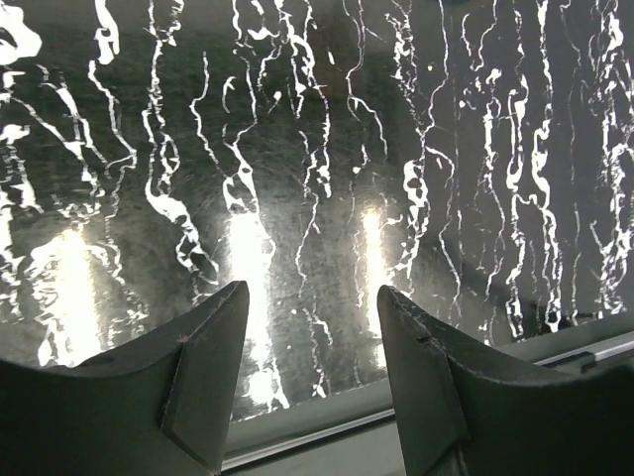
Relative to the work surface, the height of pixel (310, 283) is 0 cm.
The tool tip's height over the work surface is 17 cm.
